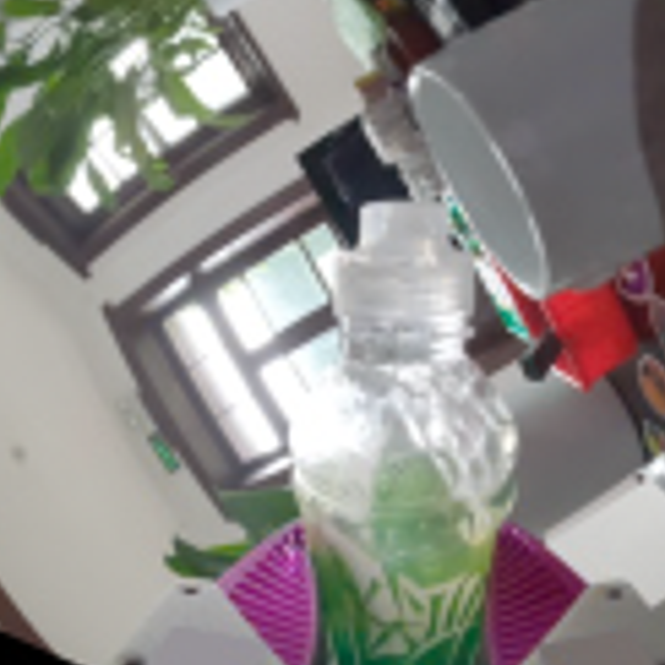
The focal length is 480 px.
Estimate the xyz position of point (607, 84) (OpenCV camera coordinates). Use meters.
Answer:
(0.064, -0.061, 0.089)

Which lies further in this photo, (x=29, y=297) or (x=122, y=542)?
(x=29, y=297)

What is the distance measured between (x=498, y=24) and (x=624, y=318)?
24.0 cm

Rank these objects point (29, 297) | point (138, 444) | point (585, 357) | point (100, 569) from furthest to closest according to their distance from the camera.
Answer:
point (138, 444)
point (29, 297)
point (100, 569)
point (585, 357)

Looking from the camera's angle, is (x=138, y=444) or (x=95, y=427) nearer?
(x=95, y=427)

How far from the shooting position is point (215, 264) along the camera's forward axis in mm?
3596

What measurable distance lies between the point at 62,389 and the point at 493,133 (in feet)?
12.212

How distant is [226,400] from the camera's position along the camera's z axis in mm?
3870

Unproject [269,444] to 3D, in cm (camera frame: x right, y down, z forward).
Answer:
(-54.1, 93.0, 390.4)

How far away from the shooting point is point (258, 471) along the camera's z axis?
386.4cm

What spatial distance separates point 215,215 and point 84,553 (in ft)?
8.248

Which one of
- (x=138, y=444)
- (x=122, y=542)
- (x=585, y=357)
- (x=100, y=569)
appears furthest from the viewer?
(x=138, y=444)

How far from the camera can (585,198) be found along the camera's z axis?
99 mm

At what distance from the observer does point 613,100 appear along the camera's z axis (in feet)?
0.295

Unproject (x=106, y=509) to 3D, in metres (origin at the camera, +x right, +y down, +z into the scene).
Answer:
(-1.647, 1.239, 2.936)

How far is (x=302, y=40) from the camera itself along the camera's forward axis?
294.8 centimetres

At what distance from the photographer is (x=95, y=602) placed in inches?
91.86

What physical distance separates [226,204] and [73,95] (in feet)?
9.711

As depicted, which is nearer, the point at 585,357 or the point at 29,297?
the point at 585,357

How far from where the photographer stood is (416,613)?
9.4cm

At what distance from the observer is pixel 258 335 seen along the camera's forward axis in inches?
148.49

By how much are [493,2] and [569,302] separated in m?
0.196

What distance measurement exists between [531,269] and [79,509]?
10.977ft
